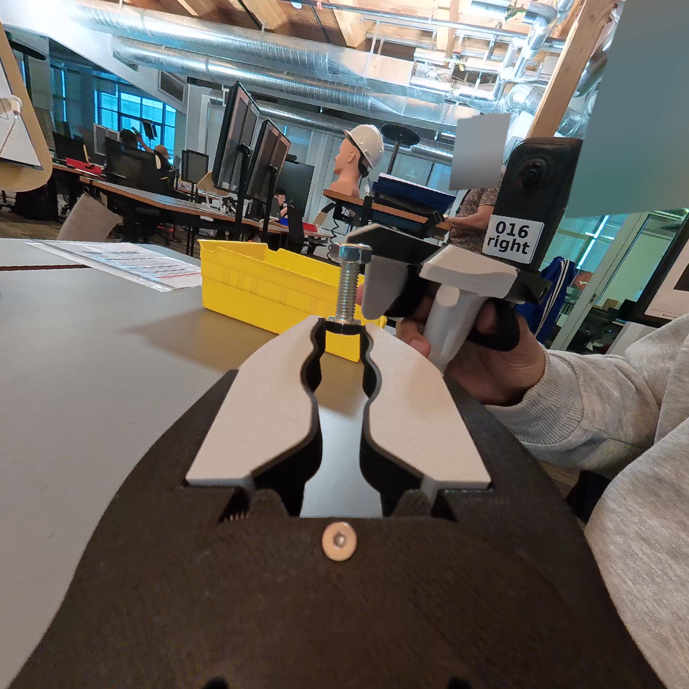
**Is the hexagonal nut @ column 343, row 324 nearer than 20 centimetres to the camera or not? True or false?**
True.

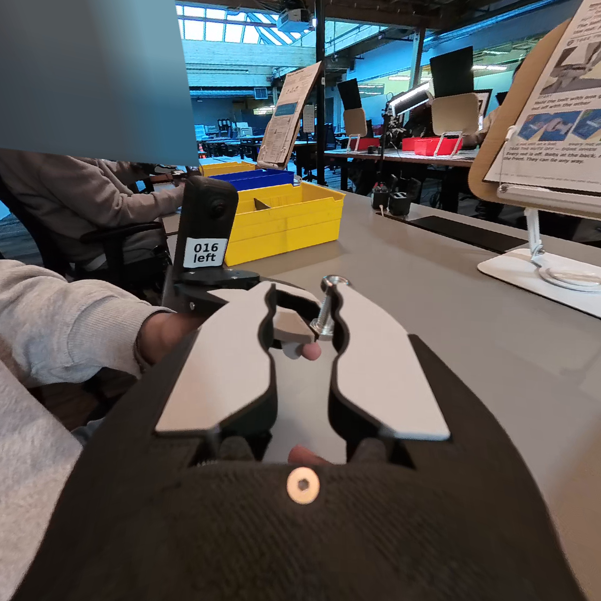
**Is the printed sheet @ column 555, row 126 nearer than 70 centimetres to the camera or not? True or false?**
True.

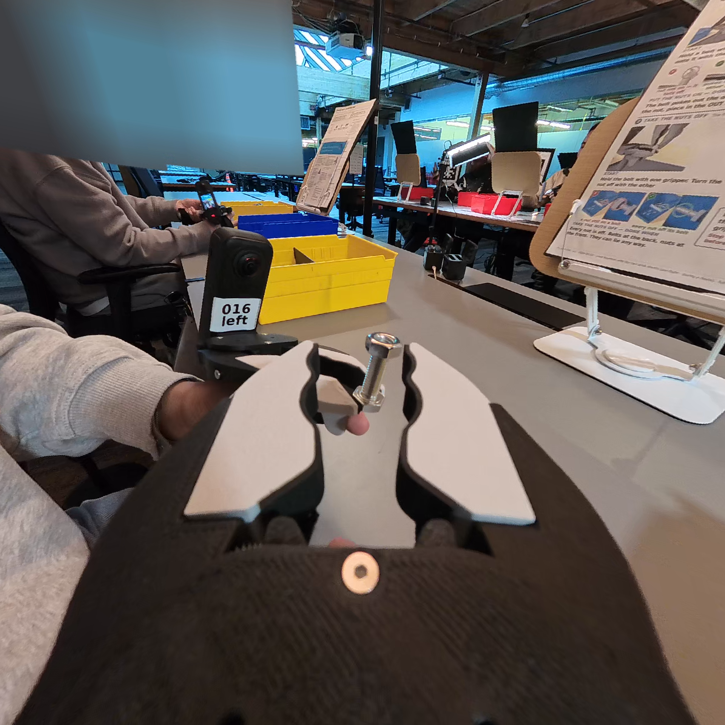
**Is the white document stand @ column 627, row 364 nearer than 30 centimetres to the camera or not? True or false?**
False.

